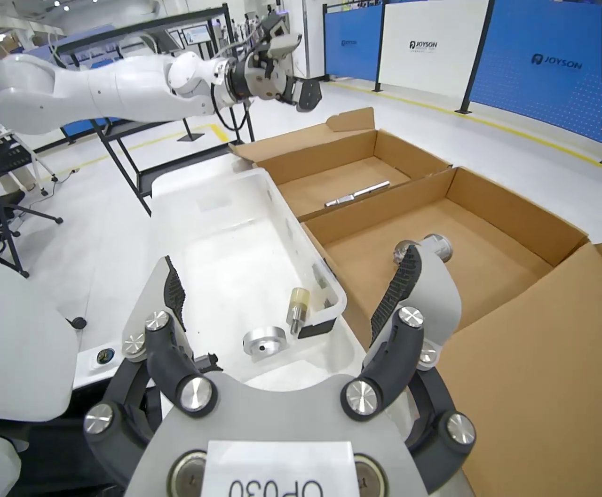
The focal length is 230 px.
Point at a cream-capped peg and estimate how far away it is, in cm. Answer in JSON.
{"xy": [297, 308], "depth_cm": 29.0}
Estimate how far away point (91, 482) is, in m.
0.44
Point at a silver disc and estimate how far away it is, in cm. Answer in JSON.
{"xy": [265, 341], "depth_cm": 26.4}
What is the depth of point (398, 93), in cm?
319.9
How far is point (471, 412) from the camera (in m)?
0.18
